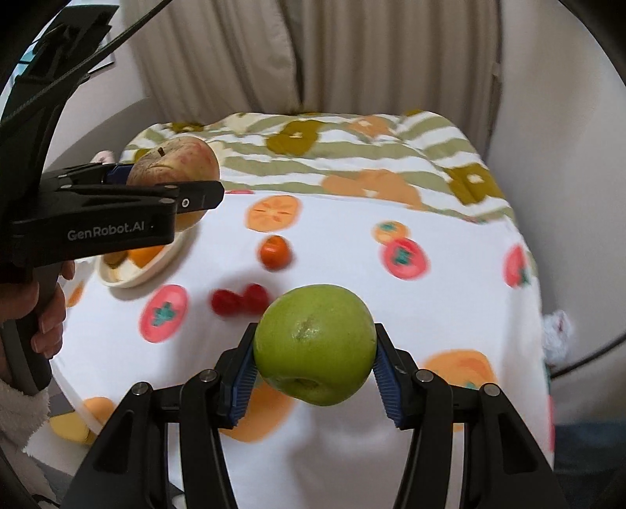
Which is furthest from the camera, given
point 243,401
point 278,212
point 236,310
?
point 278,212

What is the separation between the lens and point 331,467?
14.6 cm

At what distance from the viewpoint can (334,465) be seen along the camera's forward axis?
0.482 ft

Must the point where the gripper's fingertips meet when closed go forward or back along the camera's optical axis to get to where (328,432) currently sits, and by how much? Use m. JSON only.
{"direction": "forward", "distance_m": 0.037}

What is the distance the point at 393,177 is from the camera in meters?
0.65

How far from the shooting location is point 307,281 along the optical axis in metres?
0.26

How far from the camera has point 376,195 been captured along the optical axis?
0.61 metres

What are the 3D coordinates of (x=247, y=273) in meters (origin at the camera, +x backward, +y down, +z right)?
(-0.278, 0.007, -0.078)

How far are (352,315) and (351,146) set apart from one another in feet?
2.54

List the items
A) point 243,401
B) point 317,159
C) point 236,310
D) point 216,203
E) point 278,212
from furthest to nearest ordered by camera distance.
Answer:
point 317,159
point 278,212
point 236,310
point 216,203
point 243,401

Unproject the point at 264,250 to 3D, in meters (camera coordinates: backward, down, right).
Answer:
(-0.264, -0.019, -0.054)

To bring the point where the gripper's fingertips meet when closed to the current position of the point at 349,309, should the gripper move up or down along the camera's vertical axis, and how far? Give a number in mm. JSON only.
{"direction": "up", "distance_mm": 20}

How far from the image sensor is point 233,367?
0.259ft

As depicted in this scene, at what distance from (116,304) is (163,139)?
1235 mm

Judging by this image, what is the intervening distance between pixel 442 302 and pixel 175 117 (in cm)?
184.9

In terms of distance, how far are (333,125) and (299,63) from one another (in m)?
0.47

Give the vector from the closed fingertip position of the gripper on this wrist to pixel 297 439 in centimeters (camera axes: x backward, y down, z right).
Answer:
(-3.5, 10.8, -1.4)

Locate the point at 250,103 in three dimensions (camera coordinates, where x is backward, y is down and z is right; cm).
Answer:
(-110.9, -94.0, -36.0)

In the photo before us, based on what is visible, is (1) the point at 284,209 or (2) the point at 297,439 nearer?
(2) the point at 297,439

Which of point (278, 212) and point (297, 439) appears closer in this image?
point (297, 439)

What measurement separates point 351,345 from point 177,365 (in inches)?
8.53

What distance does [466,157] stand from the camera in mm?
679

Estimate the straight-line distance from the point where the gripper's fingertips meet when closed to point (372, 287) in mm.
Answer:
136

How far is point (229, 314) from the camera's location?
23.7 centimetres

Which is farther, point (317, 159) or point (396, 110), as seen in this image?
point (396, 110)

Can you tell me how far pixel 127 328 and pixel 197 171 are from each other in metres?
0.25

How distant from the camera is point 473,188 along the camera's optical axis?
0.58 metres
